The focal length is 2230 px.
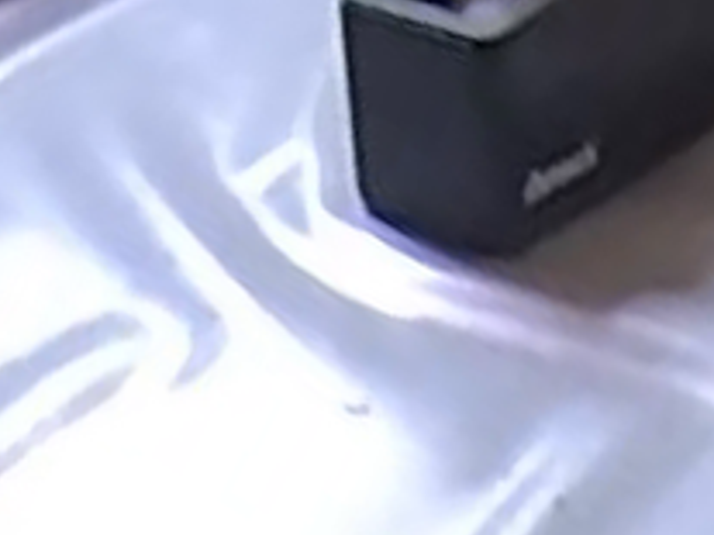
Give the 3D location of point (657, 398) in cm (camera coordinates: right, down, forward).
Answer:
(9.6, 4.2, 71.0)

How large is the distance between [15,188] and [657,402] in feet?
0.910

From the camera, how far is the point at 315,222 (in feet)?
2.735

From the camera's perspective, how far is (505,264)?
78.6cm

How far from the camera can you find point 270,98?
3.011ft

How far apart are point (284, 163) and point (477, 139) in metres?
0.119

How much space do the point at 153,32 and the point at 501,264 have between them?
267 millimetres

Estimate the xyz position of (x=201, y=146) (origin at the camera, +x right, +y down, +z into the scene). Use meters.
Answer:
(-0.062, -0.048, 0.884)

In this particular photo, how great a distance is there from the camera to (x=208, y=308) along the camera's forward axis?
30.72 inches

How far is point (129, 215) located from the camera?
0.832 m

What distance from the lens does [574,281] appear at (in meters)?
0.771

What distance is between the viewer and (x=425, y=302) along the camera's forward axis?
0.786m

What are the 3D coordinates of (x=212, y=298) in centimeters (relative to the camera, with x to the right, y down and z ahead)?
(-5.1, 1.1, 78.7)

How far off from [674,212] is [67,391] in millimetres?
227

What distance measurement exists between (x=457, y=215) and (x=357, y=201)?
62 mm

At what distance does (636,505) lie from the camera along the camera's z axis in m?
0.669

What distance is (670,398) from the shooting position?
70.9cm
